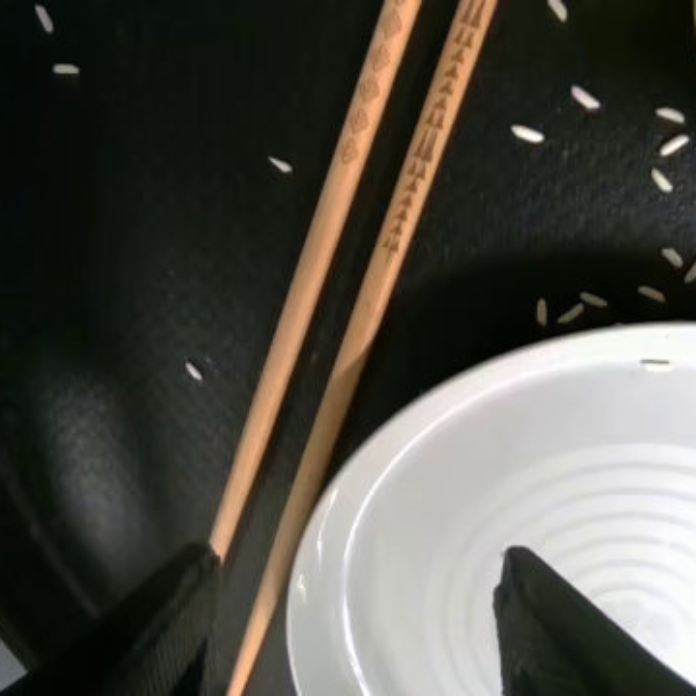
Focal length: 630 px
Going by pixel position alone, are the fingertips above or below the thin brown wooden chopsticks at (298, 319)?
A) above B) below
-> B) below
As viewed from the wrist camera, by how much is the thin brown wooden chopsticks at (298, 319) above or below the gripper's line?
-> up by 0.4 inches
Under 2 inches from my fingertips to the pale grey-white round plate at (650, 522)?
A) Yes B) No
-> B) No
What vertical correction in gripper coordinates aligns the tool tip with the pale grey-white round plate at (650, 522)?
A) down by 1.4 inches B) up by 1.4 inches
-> A) down by 1.4 inches
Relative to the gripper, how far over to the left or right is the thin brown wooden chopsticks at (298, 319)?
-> left by 0.6 inches
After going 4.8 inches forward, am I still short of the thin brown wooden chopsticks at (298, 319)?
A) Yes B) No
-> B) No
